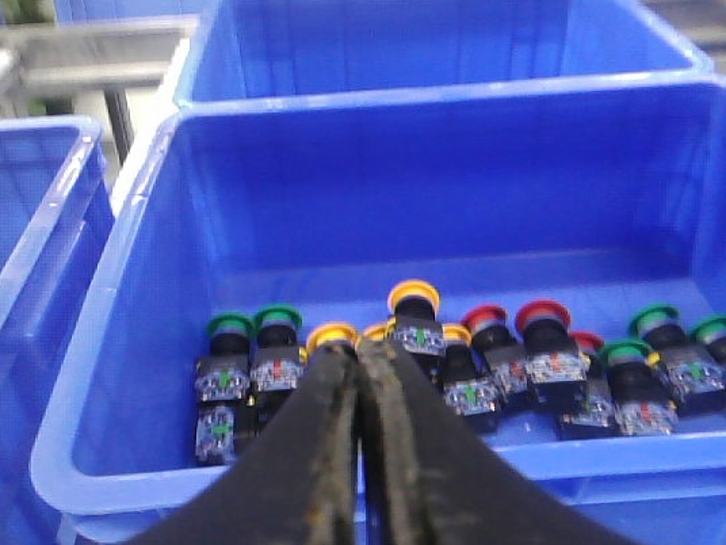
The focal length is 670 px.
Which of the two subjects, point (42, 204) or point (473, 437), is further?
point (42, 204)

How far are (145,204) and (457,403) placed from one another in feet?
0.769

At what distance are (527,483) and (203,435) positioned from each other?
1.240ft

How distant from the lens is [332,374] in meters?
0.099

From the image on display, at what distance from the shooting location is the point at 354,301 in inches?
21.69

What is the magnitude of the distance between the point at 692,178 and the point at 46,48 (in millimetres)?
953

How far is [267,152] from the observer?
0.504 m

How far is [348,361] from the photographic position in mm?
106

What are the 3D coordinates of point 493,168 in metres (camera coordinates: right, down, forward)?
(0.104, -0.082, 0.528)

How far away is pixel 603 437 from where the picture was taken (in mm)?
433

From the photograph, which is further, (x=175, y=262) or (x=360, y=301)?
(x=360, y=301)

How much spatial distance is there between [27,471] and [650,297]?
45.6cm

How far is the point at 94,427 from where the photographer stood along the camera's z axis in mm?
291

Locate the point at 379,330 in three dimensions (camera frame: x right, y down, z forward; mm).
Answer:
(12, 41, 483)

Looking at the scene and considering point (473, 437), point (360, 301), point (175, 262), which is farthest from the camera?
point (360, 301)

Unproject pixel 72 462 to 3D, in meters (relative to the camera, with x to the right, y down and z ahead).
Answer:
(-0.112, 0.073, 0.262)

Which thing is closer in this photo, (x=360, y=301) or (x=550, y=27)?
(x=360, y=301)

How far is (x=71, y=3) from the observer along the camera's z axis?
1306 millimetres

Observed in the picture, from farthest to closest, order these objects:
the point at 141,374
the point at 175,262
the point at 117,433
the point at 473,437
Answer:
the point at 175,262 → the point at 141,374 → the point at 117,433 → the point at 473,437

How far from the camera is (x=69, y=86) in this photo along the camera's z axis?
3.413 ft

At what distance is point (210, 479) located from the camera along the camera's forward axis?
0.834 feet

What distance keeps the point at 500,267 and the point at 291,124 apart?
0.220m

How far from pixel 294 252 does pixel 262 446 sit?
0.491m
